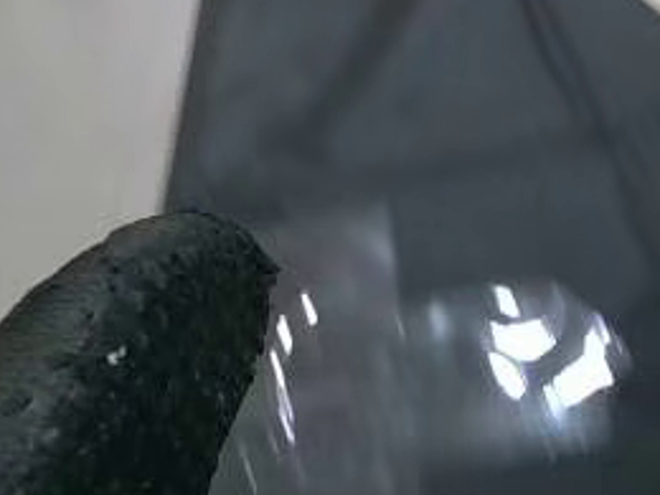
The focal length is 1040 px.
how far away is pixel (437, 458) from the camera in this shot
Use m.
0.260 meters or so.
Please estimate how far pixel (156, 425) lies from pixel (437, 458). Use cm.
approx 18.9 centimeters
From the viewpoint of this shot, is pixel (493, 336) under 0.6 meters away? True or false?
true
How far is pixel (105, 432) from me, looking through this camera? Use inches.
2.8 inches, roughly.
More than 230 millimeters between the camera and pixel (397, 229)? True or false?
true
